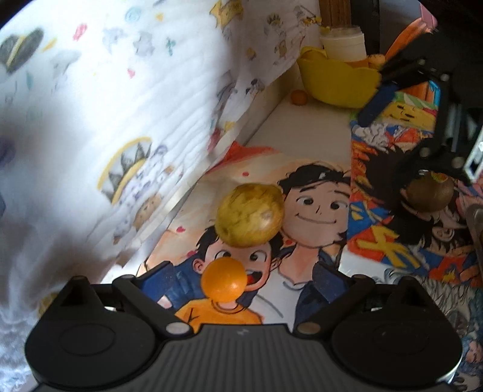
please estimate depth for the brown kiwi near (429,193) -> The camera is 16.5 cm from the brown kiwi near (429,193).
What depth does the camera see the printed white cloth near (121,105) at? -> 7.3 cm or so.
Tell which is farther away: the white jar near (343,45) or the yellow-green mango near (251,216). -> It would be the white jar.
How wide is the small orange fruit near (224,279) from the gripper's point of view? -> 3.2 cm, roughly.
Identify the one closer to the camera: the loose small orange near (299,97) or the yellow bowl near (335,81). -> The yellow bowl is nearer.
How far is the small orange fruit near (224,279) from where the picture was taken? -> Depth: 15.1 cm.
